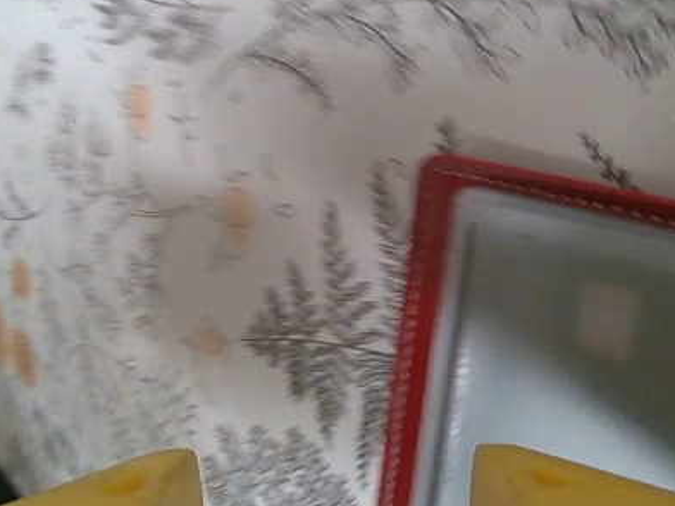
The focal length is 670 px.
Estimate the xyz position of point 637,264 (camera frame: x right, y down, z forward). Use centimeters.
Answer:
(4.5, 0.2, 10.1)

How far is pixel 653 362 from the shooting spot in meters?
0.104

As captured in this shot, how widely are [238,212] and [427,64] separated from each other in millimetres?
72

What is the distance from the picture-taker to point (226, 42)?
0.584ft

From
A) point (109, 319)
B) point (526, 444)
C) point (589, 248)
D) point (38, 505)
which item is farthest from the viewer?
point (109, 319)

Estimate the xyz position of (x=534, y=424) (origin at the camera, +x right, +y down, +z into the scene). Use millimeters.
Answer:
(35, 31, 122)

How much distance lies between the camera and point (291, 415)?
0.180 meters

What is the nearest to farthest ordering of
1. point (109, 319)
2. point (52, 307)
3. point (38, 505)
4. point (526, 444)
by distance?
point (38, 505)
point (526, 444)
point (109, 319)
point (52, 307)

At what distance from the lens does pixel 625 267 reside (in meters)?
0.102

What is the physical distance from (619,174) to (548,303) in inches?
0.96

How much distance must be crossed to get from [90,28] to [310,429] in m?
0.157

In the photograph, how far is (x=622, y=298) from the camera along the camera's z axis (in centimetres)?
10.4

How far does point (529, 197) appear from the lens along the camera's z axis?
115mm

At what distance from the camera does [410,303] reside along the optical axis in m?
0.145

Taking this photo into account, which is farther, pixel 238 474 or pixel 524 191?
pixel 238 474

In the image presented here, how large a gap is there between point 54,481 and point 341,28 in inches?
10.05

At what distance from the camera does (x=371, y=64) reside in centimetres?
14.4

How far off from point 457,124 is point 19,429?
0.291 m

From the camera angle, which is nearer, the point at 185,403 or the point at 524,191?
the point at 524,191

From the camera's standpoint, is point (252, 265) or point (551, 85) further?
point (252, 265)

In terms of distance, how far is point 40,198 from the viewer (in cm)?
27.7

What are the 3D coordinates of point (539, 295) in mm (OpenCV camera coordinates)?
(33, 7, 111)
